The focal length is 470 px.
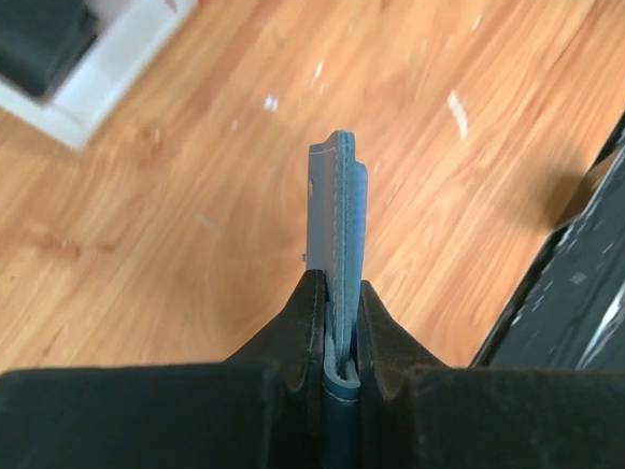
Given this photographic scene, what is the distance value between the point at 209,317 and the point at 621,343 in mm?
311

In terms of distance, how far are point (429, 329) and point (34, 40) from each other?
316 mm

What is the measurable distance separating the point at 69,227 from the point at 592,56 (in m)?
0.400

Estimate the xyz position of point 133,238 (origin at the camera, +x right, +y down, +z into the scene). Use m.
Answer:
(-0.117, 0.002, 0.314)

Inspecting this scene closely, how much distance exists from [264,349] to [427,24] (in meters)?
0.314

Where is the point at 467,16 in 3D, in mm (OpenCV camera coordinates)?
(115, -162, 335)

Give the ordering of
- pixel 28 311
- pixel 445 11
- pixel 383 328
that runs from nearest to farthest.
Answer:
pixel 383 328 < pixel 28 311 < pixel 445 11

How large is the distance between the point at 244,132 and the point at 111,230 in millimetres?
109

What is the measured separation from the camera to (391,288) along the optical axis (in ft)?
1.079

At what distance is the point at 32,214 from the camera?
0.309m

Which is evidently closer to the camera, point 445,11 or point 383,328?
point 383,328

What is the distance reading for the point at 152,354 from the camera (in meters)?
0.315

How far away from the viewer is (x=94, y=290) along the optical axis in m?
0.312

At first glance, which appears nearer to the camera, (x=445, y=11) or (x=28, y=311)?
(x=28, y=311)

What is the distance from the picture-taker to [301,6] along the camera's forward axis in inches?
12.76

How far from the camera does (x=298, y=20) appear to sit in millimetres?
324

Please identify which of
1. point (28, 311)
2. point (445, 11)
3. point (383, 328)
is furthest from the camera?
point (445, 11)

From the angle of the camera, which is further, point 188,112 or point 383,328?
point 188,112

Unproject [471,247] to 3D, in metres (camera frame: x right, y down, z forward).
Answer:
(0.118, 0.010, 0.334)

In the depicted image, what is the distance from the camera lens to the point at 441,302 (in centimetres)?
33.2

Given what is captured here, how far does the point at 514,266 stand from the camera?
1.106ft

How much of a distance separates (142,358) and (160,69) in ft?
0.631

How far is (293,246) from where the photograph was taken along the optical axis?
0.323 m
